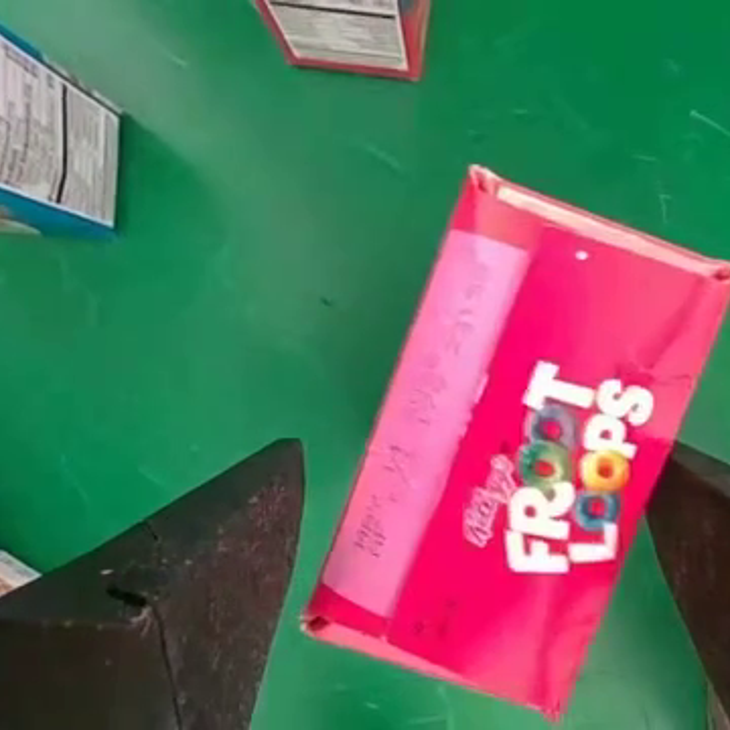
**Question:** What's the 3D distance the pink-red cereal box @ (572,311) to the red box @ (359,37)? Reply in plain English.
**Answer:** distance from the pink-red cereal box @ (572,311) to the red box @ (359,37) is roughly 12.9cm

**Question:** Check whether the pink-red cereal box @ (572,311) measures more than 2cm from side to side. (Y/N)
**Answer:** Y

**Question:** How long is the pink-red cereal box @ (572,311) at its longest point? Reply in plain English.
**Answer:** At its longest, the pink-red cereal box @ (572,311) measures roughly 6.9cm.

